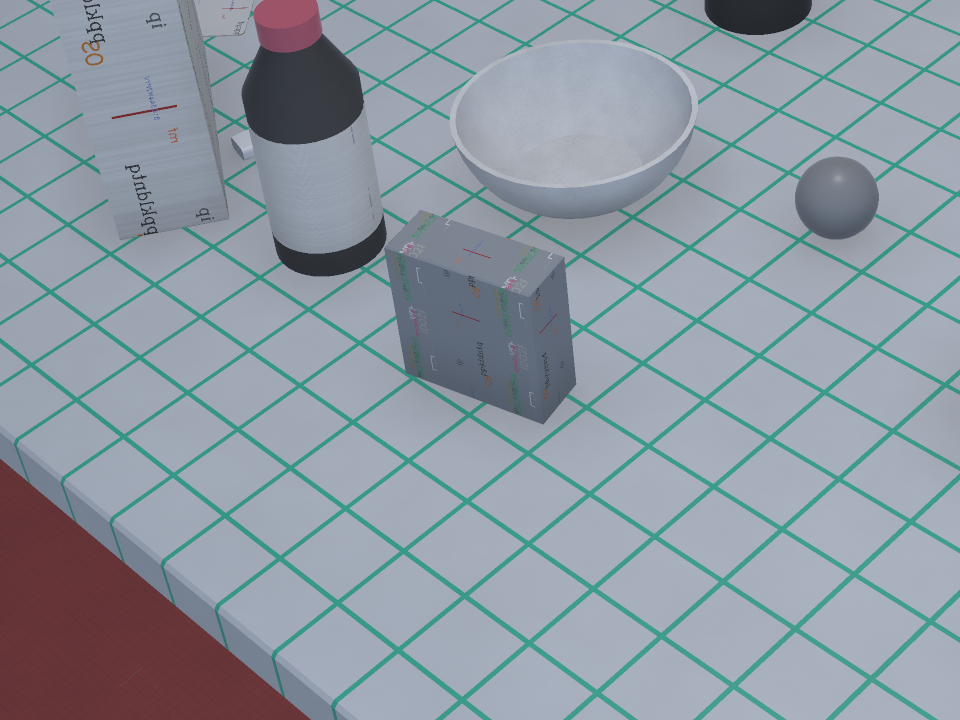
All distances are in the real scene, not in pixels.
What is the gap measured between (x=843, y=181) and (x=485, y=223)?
18.1cm

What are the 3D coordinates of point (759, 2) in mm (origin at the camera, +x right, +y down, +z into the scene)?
(152, -195, 1076)

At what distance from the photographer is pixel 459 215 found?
1.00 m

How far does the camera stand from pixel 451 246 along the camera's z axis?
862 millimetres

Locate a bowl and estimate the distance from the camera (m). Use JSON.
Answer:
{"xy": [574, 126], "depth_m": 1.034}

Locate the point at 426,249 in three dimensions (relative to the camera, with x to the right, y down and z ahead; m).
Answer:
(-0.023, -0.048, 0.862)

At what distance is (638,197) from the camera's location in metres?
0.96

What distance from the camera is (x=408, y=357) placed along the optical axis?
0.91 metres

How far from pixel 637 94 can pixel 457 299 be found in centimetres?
21.6

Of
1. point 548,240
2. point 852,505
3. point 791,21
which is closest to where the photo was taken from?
point 852,505

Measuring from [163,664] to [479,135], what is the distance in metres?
0.76

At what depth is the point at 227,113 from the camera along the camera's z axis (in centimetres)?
108.8

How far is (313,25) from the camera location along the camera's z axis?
2.956 ft

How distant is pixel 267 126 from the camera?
3.018 ft

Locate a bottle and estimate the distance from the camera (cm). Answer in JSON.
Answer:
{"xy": [312, 144], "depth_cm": 92.2}

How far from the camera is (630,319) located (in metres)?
0.93

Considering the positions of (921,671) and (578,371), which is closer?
(921,671)

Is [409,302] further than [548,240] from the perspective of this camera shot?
No

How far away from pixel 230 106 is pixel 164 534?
31.7 centimetres
